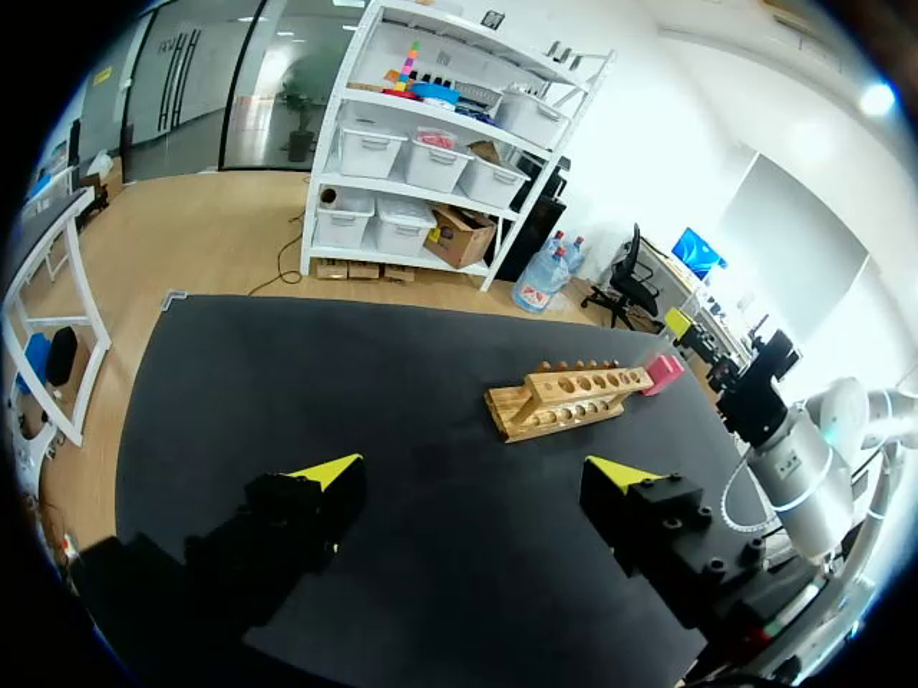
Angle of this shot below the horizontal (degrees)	41
